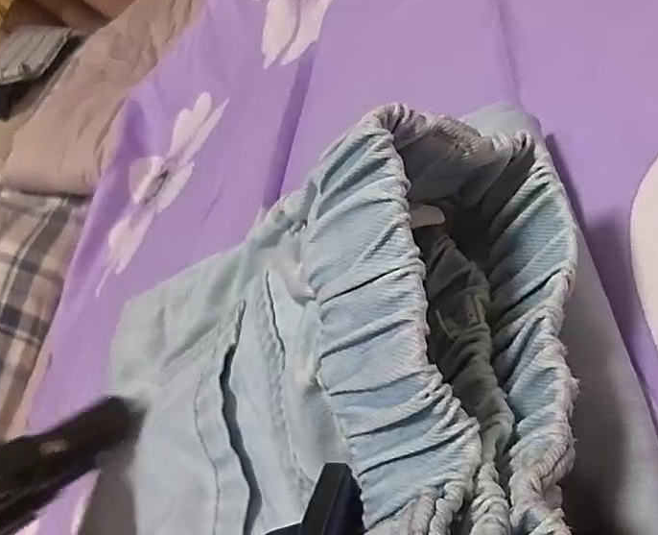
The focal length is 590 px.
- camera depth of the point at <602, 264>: 4.9 inches
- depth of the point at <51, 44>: 51.9 inches
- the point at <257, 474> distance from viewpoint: 6.3 inches
